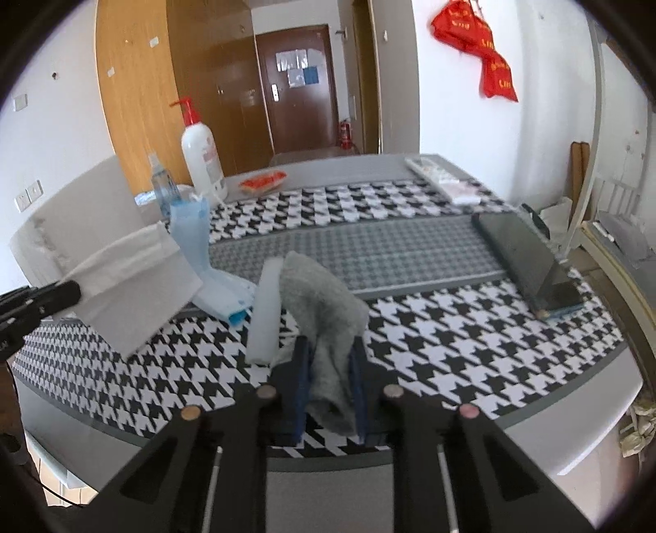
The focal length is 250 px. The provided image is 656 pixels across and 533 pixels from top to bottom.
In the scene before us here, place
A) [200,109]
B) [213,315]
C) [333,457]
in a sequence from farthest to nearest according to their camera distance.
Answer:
[200,109] > [213,315] > [333,457]

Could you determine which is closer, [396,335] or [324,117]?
[396,335]

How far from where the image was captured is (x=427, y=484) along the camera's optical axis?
0.04m

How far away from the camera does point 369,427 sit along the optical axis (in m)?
0.07

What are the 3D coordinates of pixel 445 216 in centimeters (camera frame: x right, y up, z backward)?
(14.7, 7.9, -28.4)

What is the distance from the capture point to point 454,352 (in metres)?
0.15

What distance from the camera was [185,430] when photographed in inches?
2.20

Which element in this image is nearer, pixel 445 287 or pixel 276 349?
pixel 276 349

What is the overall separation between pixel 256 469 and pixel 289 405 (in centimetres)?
2.9

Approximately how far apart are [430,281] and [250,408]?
0.18 metres

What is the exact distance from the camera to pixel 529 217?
114.8 cm

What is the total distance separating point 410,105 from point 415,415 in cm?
148.6

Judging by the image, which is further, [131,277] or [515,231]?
[515,231]

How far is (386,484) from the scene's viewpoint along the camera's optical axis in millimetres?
99

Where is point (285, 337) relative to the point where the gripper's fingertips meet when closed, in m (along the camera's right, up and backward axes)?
(-0.032, -0.006, -0.050)

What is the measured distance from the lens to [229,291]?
0.676 ft

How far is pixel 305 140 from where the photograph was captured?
3341mm

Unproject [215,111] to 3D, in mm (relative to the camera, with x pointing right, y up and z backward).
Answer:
(-835, 1236, -1415)

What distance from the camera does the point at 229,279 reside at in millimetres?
226

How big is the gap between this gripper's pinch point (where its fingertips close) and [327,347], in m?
0.02

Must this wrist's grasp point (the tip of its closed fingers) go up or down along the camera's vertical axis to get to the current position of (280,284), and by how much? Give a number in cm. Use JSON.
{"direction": "up", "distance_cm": 3.4}

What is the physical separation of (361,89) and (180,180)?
1992 millimetres

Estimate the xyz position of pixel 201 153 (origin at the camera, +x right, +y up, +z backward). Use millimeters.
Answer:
(-195, 194, -316)

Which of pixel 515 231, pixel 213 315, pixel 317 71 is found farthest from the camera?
pixel 317 71

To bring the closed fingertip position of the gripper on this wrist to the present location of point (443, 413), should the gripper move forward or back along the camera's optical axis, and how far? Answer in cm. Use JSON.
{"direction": "back", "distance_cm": 6.1}

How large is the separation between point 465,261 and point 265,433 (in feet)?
0.75

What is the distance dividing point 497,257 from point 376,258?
131 millimetres
